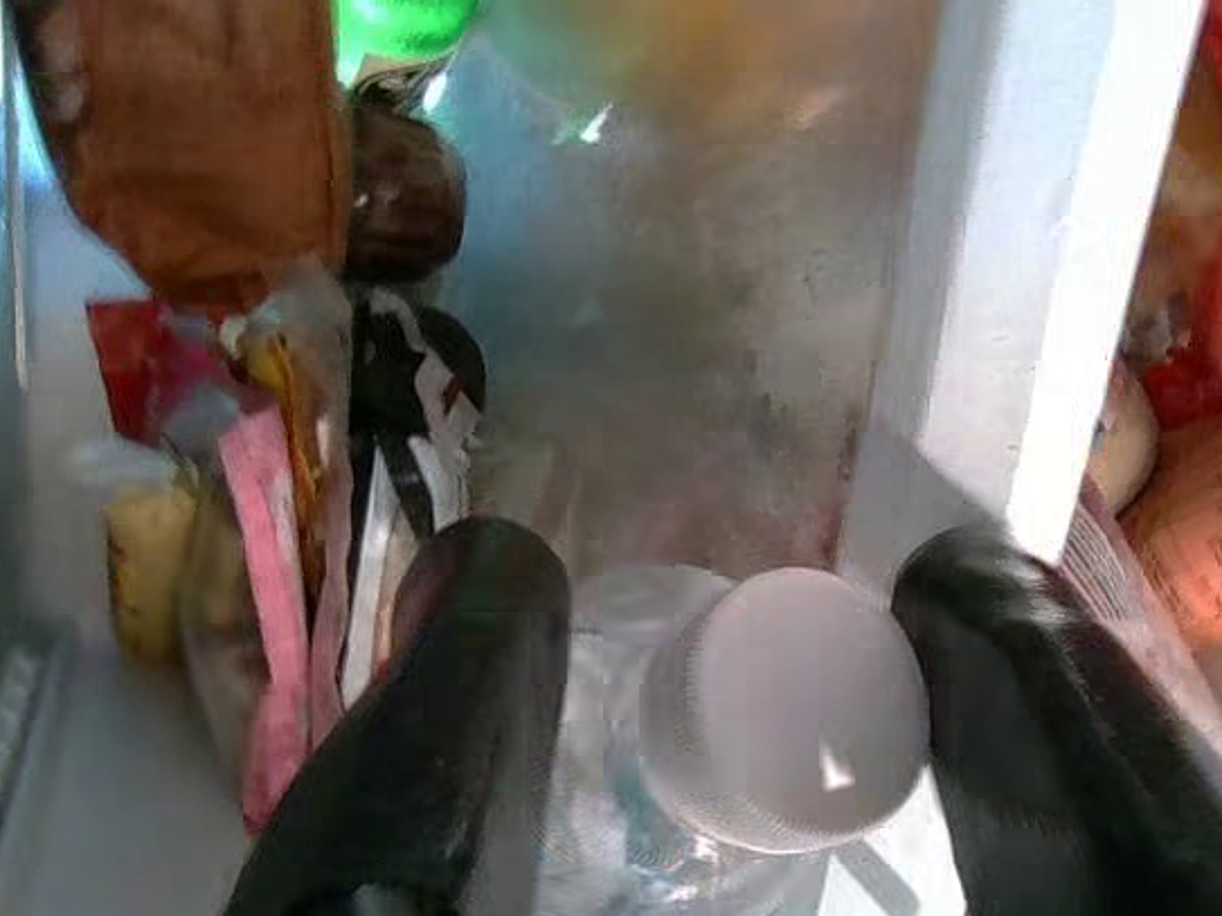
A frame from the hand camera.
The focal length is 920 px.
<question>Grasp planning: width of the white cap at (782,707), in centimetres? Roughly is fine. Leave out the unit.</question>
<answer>3</answer>
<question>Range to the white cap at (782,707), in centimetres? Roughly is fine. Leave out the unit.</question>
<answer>10</answer>
